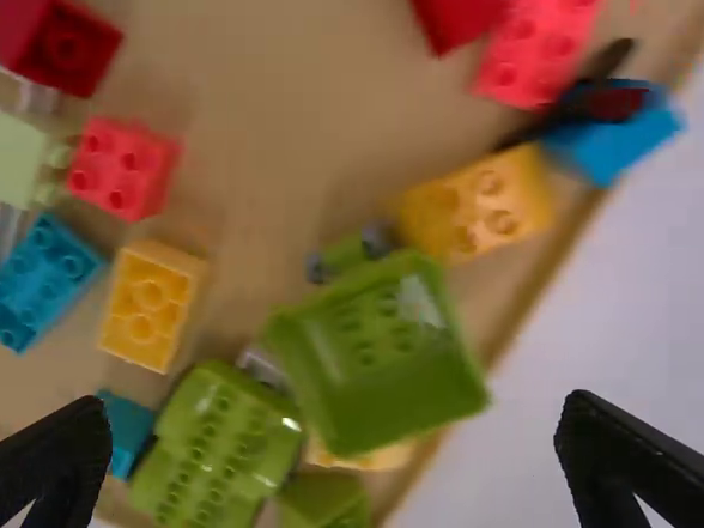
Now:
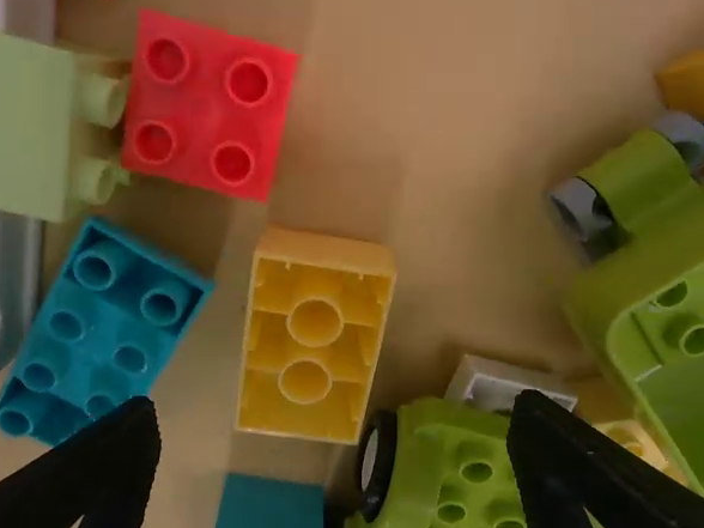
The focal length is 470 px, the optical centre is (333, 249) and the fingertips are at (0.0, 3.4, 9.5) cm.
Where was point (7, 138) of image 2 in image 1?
[7, 166]
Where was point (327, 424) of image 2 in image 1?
[148, 358]
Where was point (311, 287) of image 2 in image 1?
[151, 275]
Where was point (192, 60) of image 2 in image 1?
[107, 145]
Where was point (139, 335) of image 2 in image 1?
[56, 280]
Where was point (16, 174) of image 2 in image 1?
[7, 183]
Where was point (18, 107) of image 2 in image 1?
[15, 153]
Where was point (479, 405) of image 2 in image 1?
[250, 374]
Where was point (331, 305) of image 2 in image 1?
[159, 288]
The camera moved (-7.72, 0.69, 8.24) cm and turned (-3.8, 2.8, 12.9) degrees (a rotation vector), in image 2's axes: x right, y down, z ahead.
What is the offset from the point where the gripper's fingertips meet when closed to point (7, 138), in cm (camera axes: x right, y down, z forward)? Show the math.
Same point in image 1: (7, 166)
Lens distortion: small
Corrected for the turn = (7, 166) rotated by (3.8, -2.8, -12.9) degrees = (-46, 212)
Parallax in y = 212 - 138 = 74 px
Pixels from centre = 212 - 249 = -37 px
Depth = (focal length · move down - pixels from centre · move ahead) / parallax = (470 · 0.69 - (-37) · 8.24) / 74 = (324.3 - (-304.88)) / 74 = 629.18 / 74 = 8.5 cm
Right of the camera = (x - centre x) · depth / focal length = (7 - 333) · 8.5 / 470 = -5.9 cm
Down from the camera = (y - centre y) · depth / focal length = (138 - 249) · 8.5 / 470 = -2.0 cm
Offset = (right, down, depth) - fingertips = (-5.9, -2.0, 8.5) - (0.0, 3.4, 9.5) = (-5.9, -5.4, -1.0) cm
Between the fingers? no
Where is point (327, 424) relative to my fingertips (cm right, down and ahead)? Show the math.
Same point in image 1: (148, 358)
Lens distortion: small
Corrected for the turn = (148, 358) rotated by (3.8, -2.8, -12.9) degrees = (150, 369)
Parallax in x = 150 - 327 = -177 px
Pixels from centre = 150 - 333 = -183 px
Depth = (focal length · move right - pixels from centre · move ahead) / parallax = (470 · (-7.72) - (-183) · 8.24) / (-177) = (-3628.4 - (-1507.92)) / (-177) = -2120.48 / (-177) = 12.0 cm
Right of the camera = (x - centre x) · depth / focal length = (327 - 333) · 12.0 / 470 = -0.2 cm
Down from the camera = (y - centre y) · depth / focal length = (424 - 249) · 12.0 / 470 = 4.5 cm
Offset = (right, down, depth) - fingertips = (-0.2, 4.5, 12.0) - (0.0, 3.4, 9.5) = (-0.2, 1.1, 2.5) cm
Between the fingers? no
